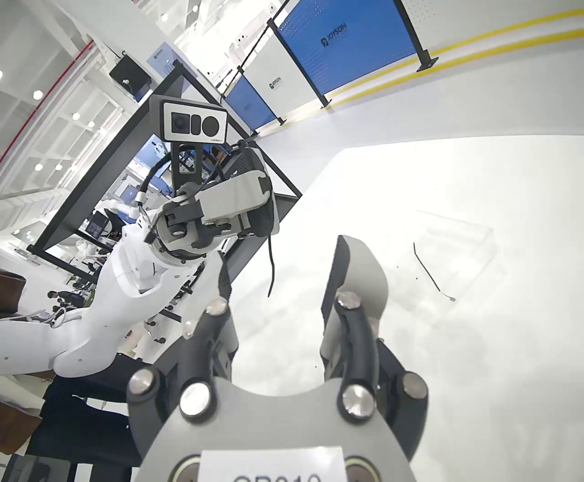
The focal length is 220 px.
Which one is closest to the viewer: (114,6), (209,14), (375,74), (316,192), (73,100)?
(316,192)

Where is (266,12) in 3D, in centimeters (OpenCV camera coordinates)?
(-33.9, -481.3, 440.2)

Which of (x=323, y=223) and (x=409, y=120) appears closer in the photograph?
(x=323, y=223)

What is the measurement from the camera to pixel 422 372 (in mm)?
220

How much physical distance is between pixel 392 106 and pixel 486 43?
2.186 feet

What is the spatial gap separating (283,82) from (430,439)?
3.067m

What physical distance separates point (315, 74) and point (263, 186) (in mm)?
2557

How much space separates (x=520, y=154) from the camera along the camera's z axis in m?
0.266

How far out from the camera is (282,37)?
199.4 centimetres

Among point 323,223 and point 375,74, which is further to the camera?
point 375,74

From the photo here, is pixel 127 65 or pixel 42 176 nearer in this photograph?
pixel 127 65

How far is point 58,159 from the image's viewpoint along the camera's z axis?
4039 mm

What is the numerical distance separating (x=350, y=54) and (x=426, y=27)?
609 mm

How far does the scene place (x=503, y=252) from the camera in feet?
0.741

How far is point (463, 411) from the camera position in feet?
0.594

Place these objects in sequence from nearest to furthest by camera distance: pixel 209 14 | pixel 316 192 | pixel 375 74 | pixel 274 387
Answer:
pixel 274 387
pixel 316 192
pixel 375 74
pixel 209 14

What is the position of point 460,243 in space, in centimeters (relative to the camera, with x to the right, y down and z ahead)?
(22.0, 0.6, 26.4)

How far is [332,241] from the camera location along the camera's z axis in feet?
1.394

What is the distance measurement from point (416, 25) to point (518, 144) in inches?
71.90

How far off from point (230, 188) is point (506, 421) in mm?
281

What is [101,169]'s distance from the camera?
0.687m

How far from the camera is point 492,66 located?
3.823 feet

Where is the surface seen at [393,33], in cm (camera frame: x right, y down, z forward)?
(82.0, -150.8, 150.2)
